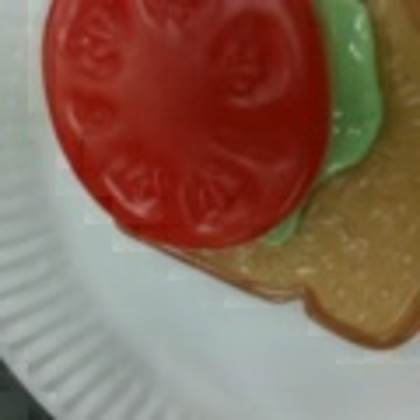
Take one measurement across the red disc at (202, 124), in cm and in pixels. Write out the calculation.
Actual size ≈ 6.0 cm
Edge pixels: (57, 124), (327, 124)
Size in pixels = 327 - 57 = 270 px
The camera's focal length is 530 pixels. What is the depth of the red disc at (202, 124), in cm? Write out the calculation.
Depth = focal length · actual size / size in pixels = 530 · 6.0 / 270 = 11.8 cm
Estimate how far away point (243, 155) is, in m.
0.11
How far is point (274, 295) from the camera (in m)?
0.13
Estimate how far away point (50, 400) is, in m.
0.18
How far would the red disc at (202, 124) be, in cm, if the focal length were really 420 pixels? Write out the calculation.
Depth = focal length · actual size / size in pixels = 420 · 6.0 / 270 = 9.3 cm
